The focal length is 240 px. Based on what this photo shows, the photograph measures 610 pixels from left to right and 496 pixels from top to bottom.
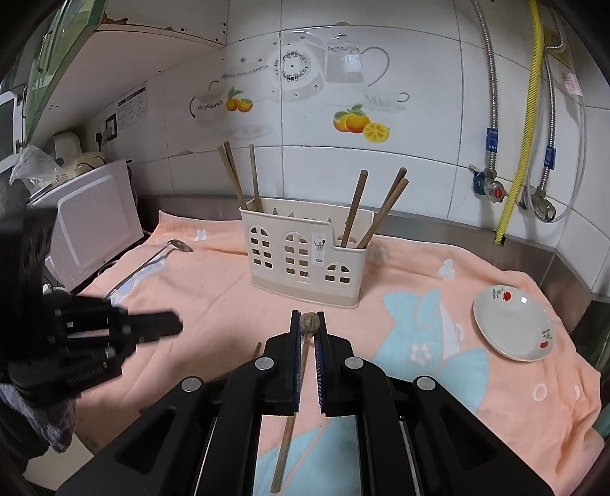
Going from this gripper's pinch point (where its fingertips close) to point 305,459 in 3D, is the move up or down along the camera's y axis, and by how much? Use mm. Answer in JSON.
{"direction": "down", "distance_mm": 163}

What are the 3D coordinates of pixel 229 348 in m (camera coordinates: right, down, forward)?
(-0.103, 0.122, 0.295)

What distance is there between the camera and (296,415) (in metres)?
0.217

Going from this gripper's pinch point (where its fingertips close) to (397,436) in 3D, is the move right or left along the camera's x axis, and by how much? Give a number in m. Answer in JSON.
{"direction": "right", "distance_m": 0.023}

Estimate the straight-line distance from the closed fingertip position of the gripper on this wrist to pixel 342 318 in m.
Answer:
0.231

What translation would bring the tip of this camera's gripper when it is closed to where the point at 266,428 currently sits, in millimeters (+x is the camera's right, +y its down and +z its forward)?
(-42, 145, 73)

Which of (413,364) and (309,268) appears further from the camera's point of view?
(309,268)

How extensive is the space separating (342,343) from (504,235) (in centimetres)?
45.4

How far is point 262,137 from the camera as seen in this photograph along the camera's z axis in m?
0.415

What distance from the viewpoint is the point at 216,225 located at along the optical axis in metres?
0.519

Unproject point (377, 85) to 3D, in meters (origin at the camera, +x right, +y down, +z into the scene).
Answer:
(0.123, -0.295, 0.303)

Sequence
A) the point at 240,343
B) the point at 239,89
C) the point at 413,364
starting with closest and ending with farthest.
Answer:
the point at 413,364
the point at 240,343
the point at 239,89

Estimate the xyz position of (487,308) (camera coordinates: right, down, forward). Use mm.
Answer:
(324, 86, 316)

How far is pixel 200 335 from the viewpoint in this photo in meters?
0.310

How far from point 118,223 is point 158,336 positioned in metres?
0.521

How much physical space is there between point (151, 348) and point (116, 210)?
412mm

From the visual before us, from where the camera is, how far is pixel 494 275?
34.4 centimetres

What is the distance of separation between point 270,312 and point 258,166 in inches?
11.45

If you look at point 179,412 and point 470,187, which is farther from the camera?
point 470,187

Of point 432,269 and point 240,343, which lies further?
point 432,269

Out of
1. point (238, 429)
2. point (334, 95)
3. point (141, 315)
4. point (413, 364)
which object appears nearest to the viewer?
point (238, 429)

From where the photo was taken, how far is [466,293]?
0.364 meters

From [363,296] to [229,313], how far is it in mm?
223

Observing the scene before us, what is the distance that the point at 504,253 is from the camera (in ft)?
1.130

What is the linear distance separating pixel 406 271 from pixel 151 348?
1.529ft

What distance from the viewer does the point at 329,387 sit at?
71 mm

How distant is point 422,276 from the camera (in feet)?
1.368
